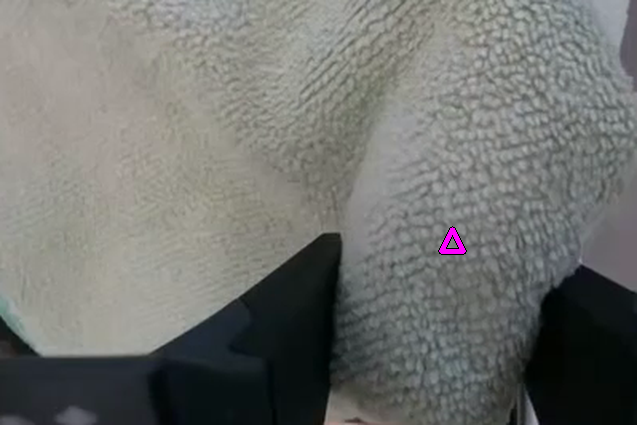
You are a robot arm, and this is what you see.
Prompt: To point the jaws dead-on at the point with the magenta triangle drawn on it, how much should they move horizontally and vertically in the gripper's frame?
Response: Right by 3 mm / up by 18 mm.

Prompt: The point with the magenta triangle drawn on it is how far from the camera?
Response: ~79 mm.

